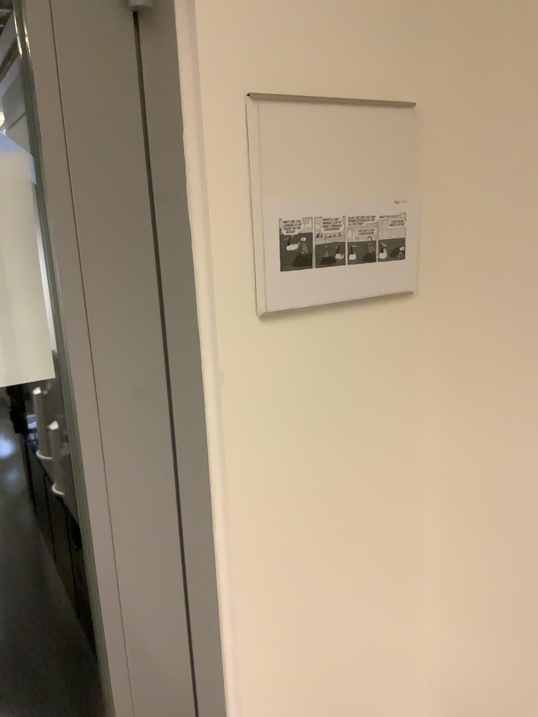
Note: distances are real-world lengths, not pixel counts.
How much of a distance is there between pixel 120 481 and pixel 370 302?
34cm

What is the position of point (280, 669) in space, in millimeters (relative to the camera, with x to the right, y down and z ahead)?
(15, 391, 737)

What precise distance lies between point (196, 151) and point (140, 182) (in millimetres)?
60

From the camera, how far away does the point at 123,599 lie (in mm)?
630

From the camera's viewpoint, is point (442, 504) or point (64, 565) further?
point (64, 565)

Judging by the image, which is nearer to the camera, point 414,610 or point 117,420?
point 117,420

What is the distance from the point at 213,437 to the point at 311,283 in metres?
0.20

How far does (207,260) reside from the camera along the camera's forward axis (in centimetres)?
59

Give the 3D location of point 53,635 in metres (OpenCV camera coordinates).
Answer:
(-0.85, 1.13, 2.38)

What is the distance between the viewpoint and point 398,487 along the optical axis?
0.78m

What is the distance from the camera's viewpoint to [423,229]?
0.73 meters

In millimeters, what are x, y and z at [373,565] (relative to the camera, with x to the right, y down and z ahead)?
(137, 281, 784)

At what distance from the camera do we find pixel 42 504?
287cm

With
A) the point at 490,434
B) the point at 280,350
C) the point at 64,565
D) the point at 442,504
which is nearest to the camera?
the point at 280,350

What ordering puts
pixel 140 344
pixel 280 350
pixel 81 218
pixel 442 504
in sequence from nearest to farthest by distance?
1. pixel 81 218
2. pixel 140 344
3. pixel 280 350
4. pixel 442 504

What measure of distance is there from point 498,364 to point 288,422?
245mm

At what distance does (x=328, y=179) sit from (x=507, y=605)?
54cm

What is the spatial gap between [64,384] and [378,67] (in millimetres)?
471

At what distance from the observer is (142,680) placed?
66cm

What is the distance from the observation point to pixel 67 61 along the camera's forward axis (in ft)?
1.66

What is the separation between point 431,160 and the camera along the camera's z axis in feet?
2.31

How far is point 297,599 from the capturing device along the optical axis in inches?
28.7

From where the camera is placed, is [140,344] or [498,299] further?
[498,299]
